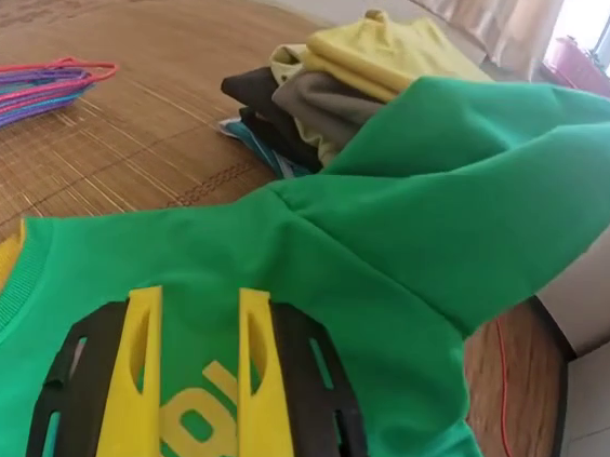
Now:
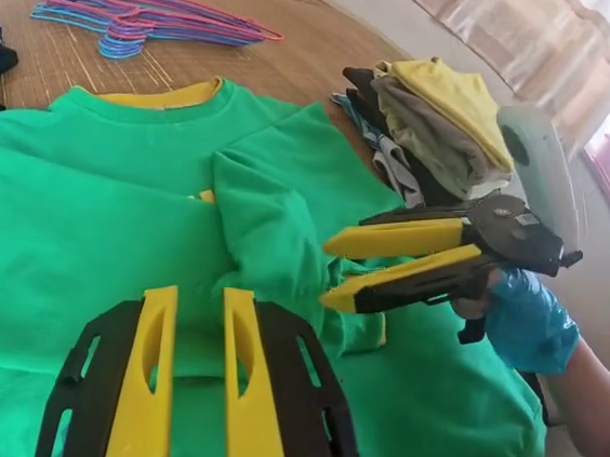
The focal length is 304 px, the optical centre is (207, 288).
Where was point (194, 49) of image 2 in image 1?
out of view
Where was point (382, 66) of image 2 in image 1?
[285, 55]
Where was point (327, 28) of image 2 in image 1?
[205, 19]
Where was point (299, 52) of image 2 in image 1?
[164, 70]
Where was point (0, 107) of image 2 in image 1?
out of view
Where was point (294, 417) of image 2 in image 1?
on the gripper
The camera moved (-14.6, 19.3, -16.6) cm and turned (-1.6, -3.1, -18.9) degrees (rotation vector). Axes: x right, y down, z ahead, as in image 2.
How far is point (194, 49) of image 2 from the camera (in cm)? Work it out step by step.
In image 1: out of view, so can't triangulate
Estimated depth: about 46.3 cm
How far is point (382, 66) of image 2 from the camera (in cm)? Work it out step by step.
In image 1: (285, 55)
Lens distortion: too large to triangulate
Estimated depth: about 40.0 cm
